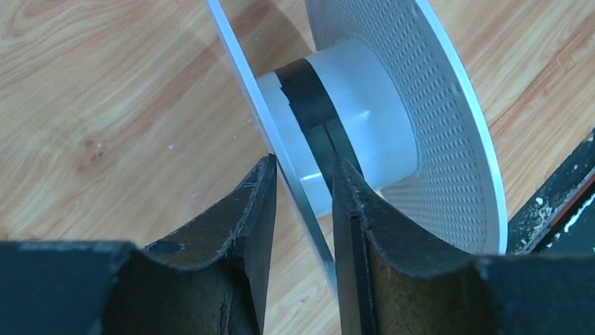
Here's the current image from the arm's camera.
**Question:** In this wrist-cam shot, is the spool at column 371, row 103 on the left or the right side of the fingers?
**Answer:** Right, judging by the image.

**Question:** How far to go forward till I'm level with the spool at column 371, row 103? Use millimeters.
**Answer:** 40 millimeters.

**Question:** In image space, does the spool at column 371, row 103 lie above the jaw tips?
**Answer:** Yes.

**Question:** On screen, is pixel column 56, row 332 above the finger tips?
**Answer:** No.

